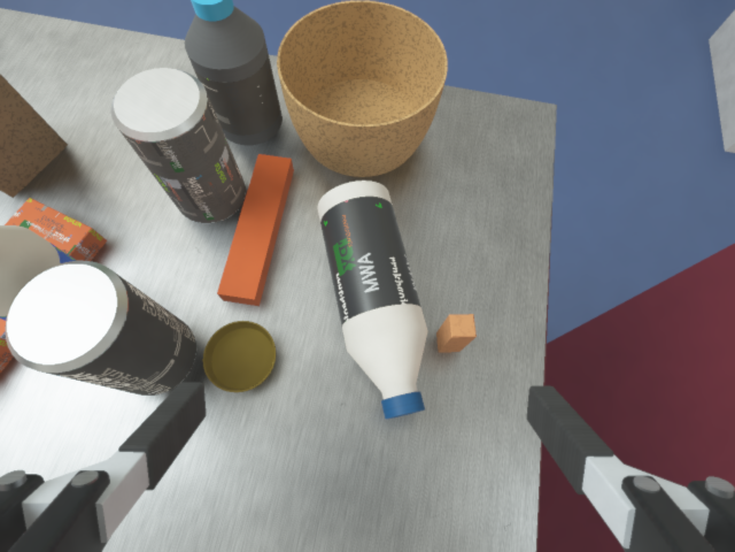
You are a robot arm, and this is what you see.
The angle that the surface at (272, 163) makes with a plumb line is 90 deg.
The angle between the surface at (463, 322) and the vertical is 90 deg.
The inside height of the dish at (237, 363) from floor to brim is 1 cm.
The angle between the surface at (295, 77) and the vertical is 7 deg.
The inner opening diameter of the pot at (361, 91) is 14 cm.
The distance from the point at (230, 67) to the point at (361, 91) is 15 cm.
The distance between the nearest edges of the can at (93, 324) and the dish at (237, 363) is 1 cm.
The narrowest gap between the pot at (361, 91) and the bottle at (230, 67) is 1 cm.
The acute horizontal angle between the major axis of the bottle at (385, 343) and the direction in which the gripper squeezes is 77 deg.
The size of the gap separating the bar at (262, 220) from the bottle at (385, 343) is 4 cm.
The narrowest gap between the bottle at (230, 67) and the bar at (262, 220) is 3 cm.
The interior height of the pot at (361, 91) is 8 cm.
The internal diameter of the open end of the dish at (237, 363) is 6 cm.
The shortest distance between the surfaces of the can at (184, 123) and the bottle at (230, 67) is 3 cm.
